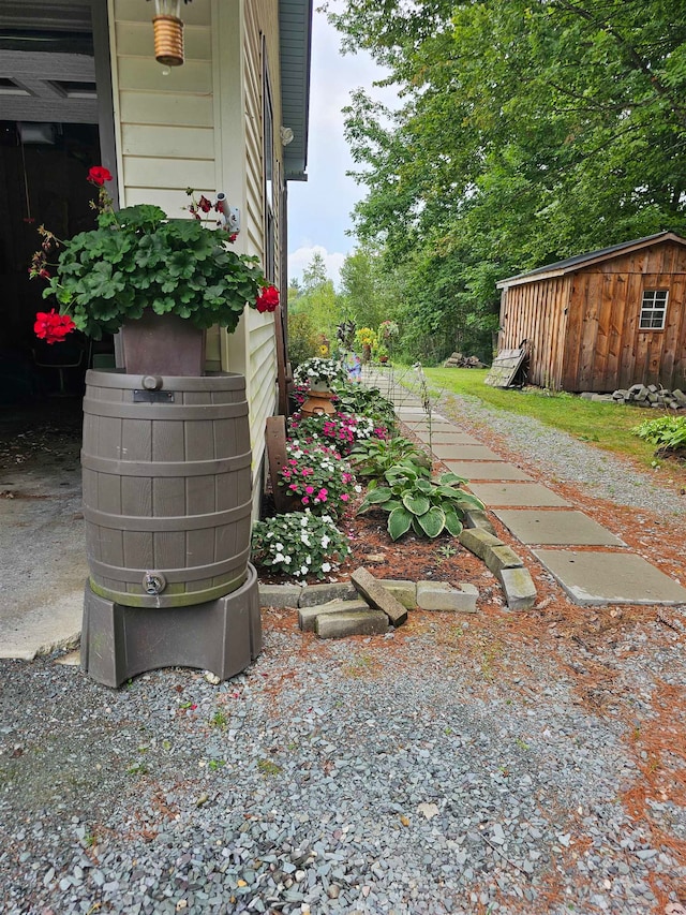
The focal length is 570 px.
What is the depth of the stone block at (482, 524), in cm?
324.0
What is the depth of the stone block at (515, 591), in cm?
248.0
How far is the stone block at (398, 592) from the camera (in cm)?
237.7
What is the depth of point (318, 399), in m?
4.902
